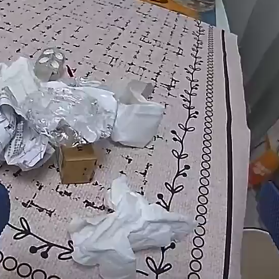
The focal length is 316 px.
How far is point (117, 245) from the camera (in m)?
0.180
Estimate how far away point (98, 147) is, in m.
0.298
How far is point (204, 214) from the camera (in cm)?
26.3
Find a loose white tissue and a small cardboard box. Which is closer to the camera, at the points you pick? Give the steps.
Loose white tissue: at (128, 235), depth ≈ 18.5 cm
Small cardboard box: at (77, 164), depth ≈ 24.0 cm
Compare the depths: 18.5 < 24.0
Answer: loose white tissue
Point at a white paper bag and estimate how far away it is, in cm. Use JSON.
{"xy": [140, 118], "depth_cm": 29.7}
